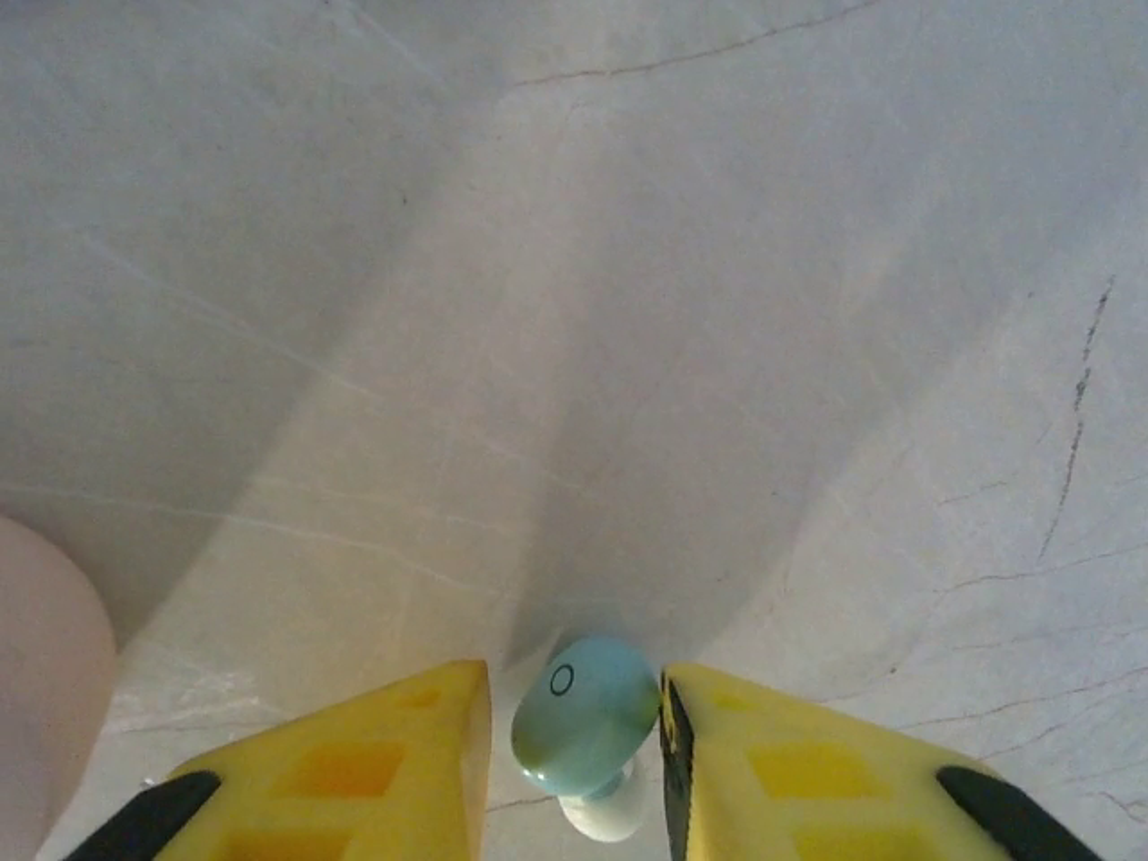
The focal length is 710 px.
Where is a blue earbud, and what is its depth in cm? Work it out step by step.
Position in the image: (583, 718)
Edge pixels: (540, 785), (632, 646)
Apparent size = √((632 − 540)² + (785 − 646)²) = 167 px
Physical size ≈ 2.1 cm
Distance = focal length × physical size ÷ apparent size = 710 × 2.1 ÷ 167 = 8.9 cm
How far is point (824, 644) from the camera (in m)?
0.111
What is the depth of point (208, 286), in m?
0.075
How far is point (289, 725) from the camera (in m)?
0.072
